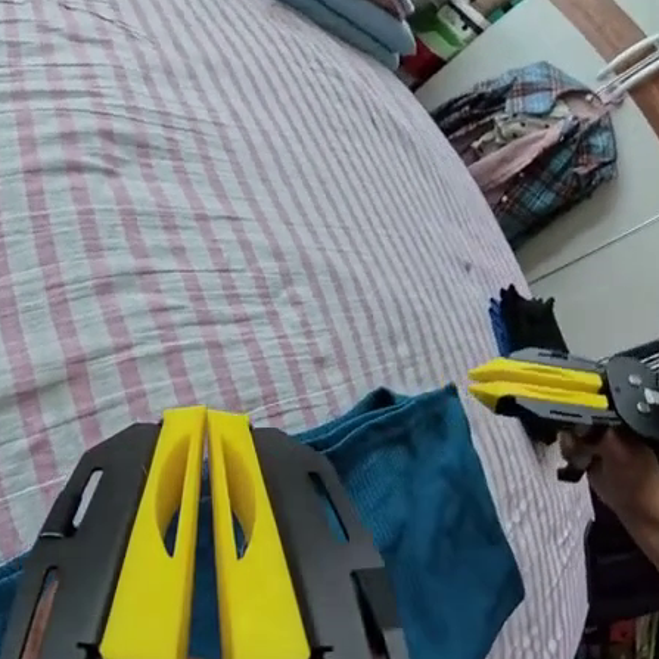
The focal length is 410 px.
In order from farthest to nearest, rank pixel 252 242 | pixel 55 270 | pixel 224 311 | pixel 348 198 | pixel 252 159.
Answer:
pixel 348 198, pixel 252 159, pixel 252 242, pixel 224 311, pixel 55 270

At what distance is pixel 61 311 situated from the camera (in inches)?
9.93

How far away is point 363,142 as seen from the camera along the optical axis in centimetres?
72.9

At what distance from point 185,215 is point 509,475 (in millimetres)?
623

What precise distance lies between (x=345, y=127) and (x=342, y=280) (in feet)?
1.20

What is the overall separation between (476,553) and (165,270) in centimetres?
50.1

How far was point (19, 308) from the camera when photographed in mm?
231

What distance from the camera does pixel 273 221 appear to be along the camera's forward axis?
1.480 ft

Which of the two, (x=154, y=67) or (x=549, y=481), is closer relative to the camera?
(x=154, y=67)

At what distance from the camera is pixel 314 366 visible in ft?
1.34

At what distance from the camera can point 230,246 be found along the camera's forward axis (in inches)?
15.43

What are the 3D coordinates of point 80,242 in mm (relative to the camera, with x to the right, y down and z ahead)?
(-188, -76, 283)

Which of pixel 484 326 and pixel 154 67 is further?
pixel 484 326

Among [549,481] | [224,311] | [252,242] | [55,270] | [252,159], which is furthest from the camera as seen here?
[549,481]

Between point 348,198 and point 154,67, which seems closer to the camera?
point 154,67

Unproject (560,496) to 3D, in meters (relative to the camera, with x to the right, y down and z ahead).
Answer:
(0.527, 0.322, 0.814)

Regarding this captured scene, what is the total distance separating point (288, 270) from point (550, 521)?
718mm

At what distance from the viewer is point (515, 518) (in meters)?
0.63

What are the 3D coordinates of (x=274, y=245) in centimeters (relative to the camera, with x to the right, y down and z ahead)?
(-5.4, -8.9, 43.6)

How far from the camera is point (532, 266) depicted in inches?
69.86

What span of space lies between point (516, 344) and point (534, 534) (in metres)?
0.35

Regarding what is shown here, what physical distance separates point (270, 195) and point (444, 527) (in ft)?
1.40

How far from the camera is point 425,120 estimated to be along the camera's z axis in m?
1.11
